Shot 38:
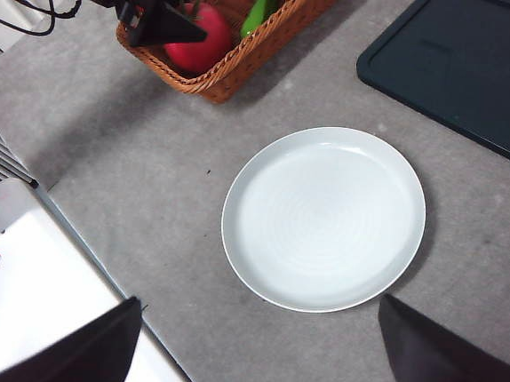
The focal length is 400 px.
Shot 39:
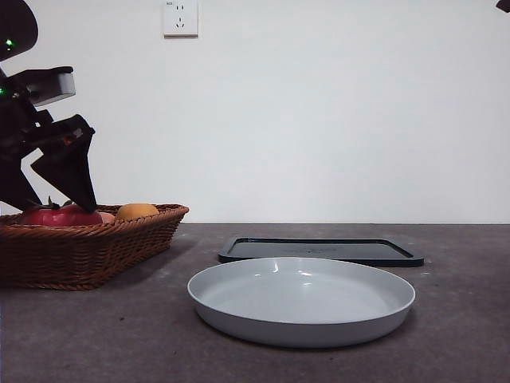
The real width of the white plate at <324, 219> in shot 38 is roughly 18.6 cm.
